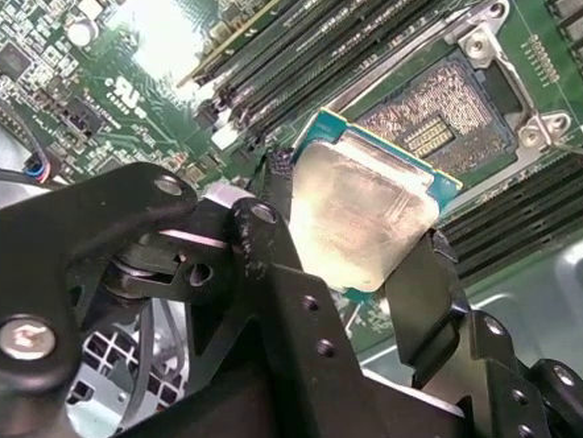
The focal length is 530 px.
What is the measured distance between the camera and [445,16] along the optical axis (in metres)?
0.20

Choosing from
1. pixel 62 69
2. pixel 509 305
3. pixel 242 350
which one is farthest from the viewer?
pixel 509 305

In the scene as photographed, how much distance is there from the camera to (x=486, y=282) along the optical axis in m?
0.26

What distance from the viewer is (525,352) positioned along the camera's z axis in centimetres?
22.6

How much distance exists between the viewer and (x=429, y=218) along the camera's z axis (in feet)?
0.48

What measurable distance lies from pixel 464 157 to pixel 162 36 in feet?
0.44

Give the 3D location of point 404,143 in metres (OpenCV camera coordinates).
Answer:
(0.048, -0.032, 0.223)

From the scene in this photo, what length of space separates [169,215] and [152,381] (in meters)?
0.23

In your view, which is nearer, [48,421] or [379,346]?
[48,421]

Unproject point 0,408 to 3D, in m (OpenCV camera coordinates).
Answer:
(-0.032, 0.021, 0.057)

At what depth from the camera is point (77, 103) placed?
8.94 inches

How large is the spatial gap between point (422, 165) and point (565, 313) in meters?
0.14

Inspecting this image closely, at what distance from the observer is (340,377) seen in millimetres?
73

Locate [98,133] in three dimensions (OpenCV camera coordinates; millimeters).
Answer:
(-84, -37, 234)

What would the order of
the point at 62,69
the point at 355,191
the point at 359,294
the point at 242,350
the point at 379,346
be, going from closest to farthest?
the point at 242,350, the point at 355,191, the point at 359,294, the point at 62,69, the point at 379,346

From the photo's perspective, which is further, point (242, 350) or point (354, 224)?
point (354, 224)

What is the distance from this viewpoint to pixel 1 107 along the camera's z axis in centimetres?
23.0

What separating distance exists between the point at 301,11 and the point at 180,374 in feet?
0.75

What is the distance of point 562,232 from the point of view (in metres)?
0.24

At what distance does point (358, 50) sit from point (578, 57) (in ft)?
0.28

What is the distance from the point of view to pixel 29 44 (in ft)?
0.70

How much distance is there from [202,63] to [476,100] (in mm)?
111
